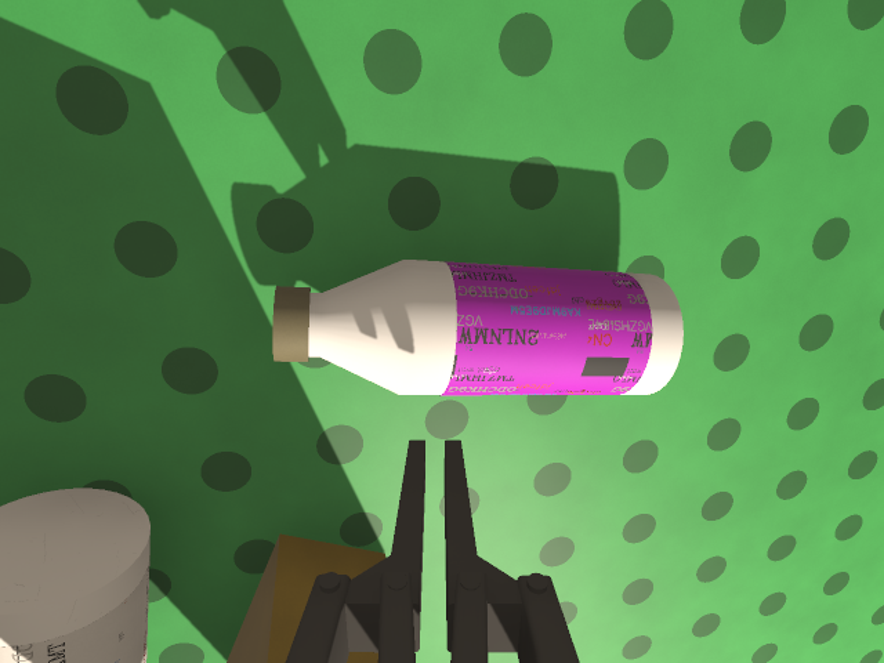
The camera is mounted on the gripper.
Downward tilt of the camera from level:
65 deg
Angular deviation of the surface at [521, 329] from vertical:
69 deg
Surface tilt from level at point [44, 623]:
18 deg
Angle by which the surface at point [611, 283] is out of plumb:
20 deg
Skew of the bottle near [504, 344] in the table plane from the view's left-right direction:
6 deg
